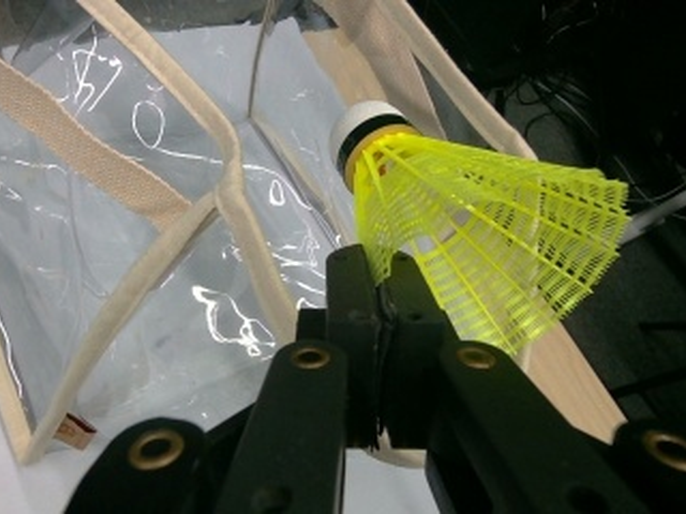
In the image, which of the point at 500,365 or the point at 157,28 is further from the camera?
the point at 157,28

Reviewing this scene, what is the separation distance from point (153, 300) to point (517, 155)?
24.1cm

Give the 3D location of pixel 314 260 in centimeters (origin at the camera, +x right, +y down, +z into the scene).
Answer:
(-2.2, 0.2, 35.9)

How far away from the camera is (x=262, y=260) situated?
0.436ft

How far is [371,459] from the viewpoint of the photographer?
307 millimetres

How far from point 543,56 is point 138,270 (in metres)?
1.725

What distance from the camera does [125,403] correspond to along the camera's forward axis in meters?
0.274

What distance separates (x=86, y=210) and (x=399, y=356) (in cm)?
30.0

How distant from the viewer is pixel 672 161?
62.27 inches

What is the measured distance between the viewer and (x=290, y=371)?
6.8 centimetres

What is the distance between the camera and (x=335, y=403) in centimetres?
6.2

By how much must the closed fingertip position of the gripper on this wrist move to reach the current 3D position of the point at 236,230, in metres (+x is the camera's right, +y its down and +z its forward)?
(-0.037, -0.015, 0.028)

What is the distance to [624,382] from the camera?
3.946 feet

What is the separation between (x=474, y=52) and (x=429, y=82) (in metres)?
1.415

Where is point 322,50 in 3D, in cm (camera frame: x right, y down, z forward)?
(-2.1, -20.7, 46.4)

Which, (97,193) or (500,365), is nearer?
(500,365)

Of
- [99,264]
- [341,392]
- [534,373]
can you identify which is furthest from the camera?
[534,373]

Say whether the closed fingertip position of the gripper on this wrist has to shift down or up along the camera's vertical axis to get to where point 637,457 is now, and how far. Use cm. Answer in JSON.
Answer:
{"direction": "down", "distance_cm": 1.8}

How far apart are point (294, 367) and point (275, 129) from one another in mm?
355

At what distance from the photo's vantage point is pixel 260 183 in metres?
0.370

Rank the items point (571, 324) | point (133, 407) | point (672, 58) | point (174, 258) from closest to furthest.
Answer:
point (174, 258), point (133, 407), point (571, 324), point (672, 58)

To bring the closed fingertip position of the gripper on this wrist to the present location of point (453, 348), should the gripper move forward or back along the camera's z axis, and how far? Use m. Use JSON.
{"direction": "back", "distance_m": 0.037}

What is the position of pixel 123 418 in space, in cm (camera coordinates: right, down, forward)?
(-13.0, 9.6, 27.1)

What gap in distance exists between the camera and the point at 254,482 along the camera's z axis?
0.049 meters

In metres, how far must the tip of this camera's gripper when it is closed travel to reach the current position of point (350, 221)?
0.273

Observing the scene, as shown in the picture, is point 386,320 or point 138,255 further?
point 138,255

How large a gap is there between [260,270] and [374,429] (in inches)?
2.50
